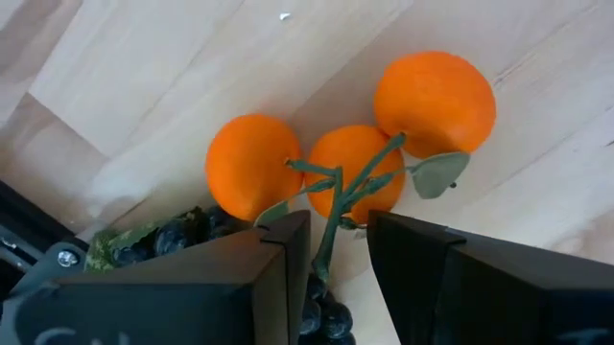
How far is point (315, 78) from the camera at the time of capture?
12.0 centimetres

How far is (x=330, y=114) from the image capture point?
0.125 meters

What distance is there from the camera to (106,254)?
137 mm

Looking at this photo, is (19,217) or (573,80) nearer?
(573,80)

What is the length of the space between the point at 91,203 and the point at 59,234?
25 mm

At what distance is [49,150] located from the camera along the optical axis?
133mm

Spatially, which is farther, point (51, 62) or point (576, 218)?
point (576, 218)

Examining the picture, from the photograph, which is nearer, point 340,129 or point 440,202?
point 340,129

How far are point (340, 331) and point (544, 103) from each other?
130 mm

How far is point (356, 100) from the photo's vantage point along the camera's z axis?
12.3 cm

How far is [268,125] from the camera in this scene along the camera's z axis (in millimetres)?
115

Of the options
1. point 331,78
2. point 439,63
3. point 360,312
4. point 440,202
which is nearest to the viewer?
point 439,63

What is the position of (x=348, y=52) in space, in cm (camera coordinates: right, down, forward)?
(1.5, -4.6, 11.6)

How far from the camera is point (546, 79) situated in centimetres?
11.8

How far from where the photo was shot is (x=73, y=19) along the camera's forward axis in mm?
113

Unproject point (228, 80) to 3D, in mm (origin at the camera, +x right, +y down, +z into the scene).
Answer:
(-31, -37, 121)

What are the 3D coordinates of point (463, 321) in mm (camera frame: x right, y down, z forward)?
(28, 27, 56)

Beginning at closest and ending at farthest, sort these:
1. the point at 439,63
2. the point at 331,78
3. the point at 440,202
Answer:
the point at 439,63
the point at 331,78
the point at 440,202

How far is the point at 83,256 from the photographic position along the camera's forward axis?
143mm

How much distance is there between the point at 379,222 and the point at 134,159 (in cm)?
10.7

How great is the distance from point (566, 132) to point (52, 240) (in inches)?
9.28

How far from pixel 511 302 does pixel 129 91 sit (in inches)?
5.44
